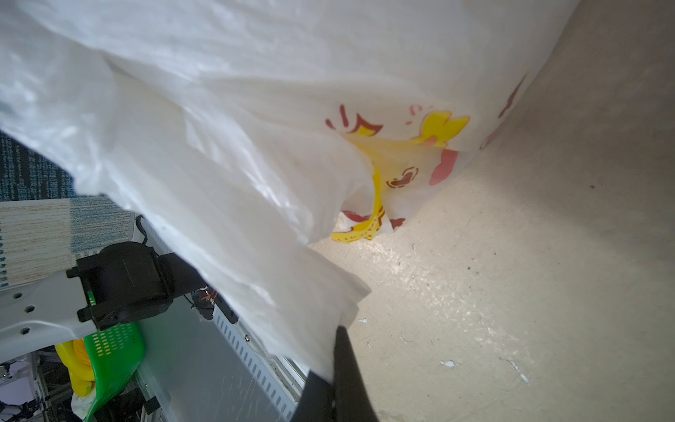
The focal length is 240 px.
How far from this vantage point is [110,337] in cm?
55.3

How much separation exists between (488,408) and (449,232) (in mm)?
137

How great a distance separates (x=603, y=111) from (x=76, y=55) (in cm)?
23.4

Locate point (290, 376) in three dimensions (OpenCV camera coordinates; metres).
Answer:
(-0.059, 0.211, 0.320)

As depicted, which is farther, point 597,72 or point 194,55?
point 597,72

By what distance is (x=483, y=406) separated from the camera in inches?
7.62

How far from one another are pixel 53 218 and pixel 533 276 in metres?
0.771

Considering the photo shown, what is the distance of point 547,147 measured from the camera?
15.5cm

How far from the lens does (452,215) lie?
0.190 m

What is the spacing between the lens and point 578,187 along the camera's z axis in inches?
5.87

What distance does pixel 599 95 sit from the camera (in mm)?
140

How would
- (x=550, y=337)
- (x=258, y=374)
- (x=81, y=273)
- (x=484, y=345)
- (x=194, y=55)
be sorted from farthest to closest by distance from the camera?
(x=258, y=374) > (x=81, y=273) > (x=484, y=345) > (x=550, y=337) > (x=194, y=55)

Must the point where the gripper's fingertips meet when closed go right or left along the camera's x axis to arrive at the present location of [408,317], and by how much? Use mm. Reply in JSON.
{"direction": "right", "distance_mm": 69}

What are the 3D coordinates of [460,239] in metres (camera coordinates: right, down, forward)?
(0.101, 0.022, 0.189)

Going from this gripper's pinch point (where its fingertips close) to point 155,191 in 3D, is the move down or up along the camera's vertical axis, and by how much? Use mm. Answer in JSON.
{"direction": "up", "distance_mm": 54}

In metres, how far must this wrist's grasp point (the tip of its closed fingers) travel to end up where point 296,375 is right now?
0.272

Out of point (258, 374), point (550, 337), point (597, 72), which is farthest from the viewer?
point (258, 374)

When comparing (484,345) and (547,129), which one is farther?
(484,345)

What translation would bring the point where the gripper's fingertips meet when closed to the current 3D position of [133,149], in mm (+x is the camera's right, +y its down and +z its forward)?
(-47, -63, -41)

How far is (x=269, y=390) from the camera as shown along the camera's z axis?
0.346m

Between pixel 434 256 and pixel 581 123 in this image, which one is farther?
pixel 434 256

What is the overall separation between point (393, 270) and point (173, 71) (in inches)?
8.30

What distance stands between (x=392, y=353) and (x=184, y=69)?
258mm

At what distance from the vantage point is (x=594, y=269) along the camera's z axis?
0.490 ft

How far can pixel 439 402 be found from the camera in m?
0.212

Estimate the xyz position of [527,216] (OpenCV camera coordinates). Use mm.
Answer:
(135, 5, 164)
